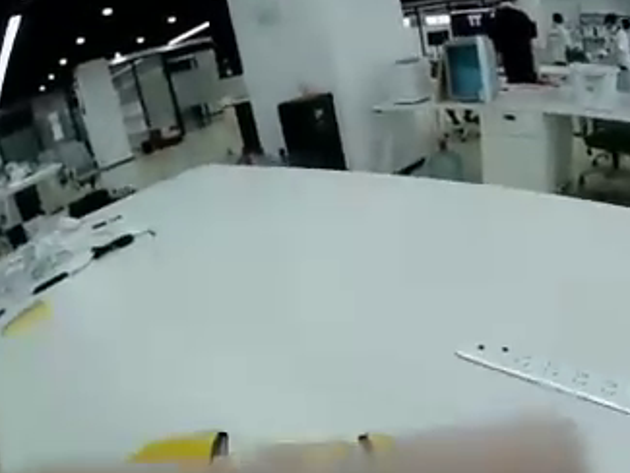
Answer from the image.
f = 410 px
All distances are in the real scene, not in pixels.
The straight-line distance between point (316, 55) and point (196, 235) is 82 inches.
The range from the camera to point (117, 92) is 224 inches.
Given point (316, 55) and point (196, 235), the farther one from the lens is point (316, 55).
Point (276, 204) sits 46 inches from the camera.
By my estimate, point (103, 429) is 18 inches from the camera.
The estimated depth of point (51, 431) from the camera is 18 inches.
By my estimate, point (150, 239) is 44 inches from the camera.
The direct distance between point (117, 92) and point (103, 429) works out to 255 inches.
